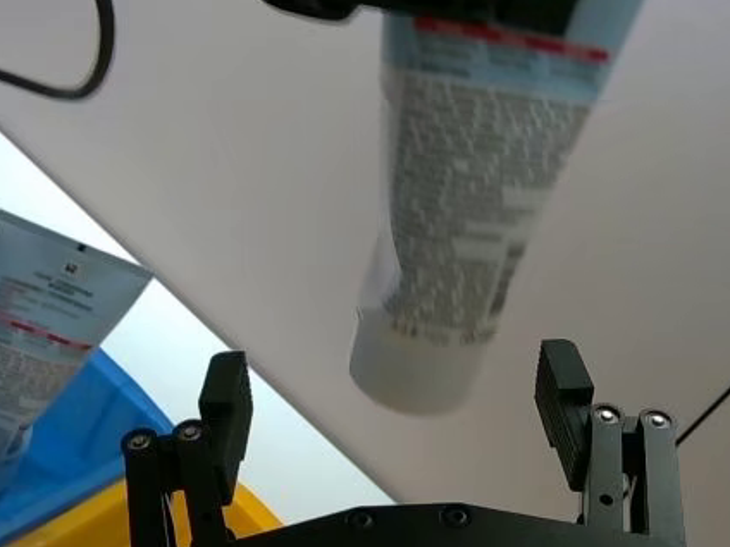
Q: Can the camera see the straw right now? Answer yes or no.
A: No
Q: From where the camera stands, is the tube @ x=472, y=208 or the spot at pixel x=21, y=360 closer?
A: The tube @ x=472, y=208
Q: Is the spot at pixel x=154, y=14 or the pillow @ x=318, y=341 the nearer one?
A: Not in the image
